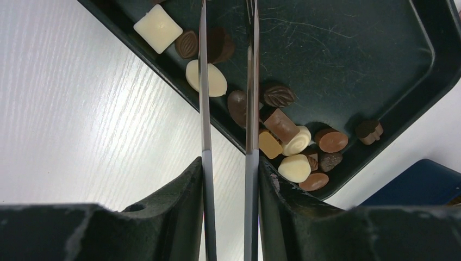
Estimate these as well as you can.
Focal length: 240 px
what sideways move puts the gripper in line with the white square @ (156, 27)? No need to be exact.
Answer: Looks like 0.06 metres left.
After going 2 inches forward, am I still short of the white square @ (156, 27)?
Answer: Yes
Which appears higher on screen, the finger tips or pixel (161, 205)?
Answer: In the image, the finger tips appear higher than pixel (161, 205).
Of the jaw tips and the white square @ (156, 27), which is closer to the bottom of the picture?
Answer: The jaw tips are nearer the bottom of the picture than the white square @ (156, 27).
